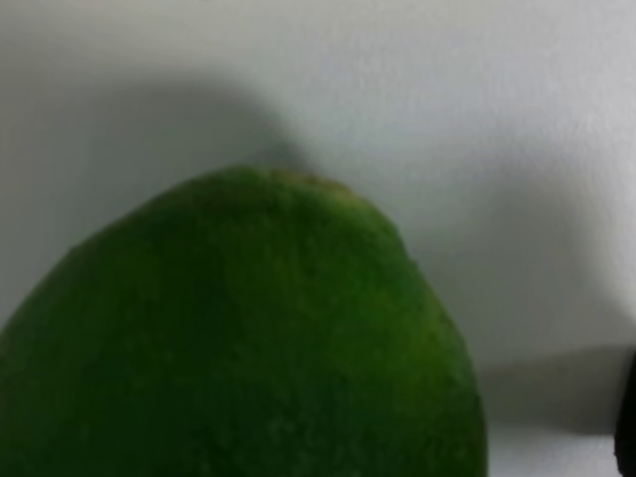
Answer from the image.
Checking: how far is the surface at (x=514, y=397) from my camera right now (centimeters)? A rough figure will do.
About 12 centimeters from the camera.
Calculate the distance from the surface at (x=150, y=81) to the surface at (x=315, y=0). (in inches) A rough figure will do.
Around 1 inch, point to point.
